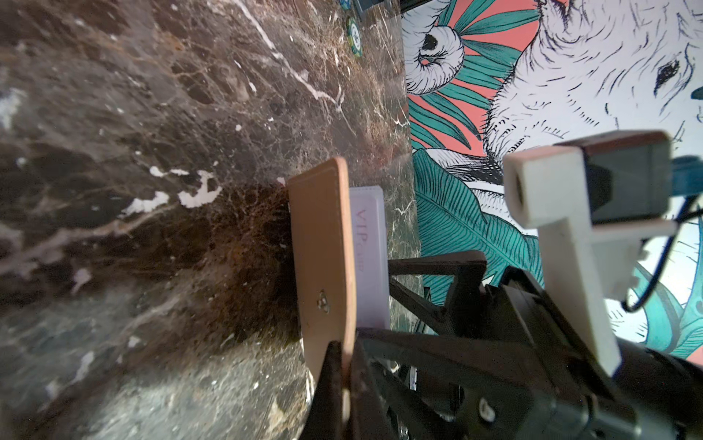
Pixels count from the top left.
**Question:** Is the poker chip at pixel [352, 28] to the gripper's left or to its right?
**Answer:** Right.

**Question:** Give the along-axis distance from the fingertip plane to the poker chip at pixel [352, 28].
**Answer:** 29.7 centimeters.

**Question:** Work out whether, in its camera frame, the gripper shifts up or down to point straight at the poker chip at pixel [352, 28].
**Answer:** Up.

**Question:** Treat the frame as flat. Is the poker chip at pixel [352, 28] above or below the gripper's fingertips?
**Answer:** Above.

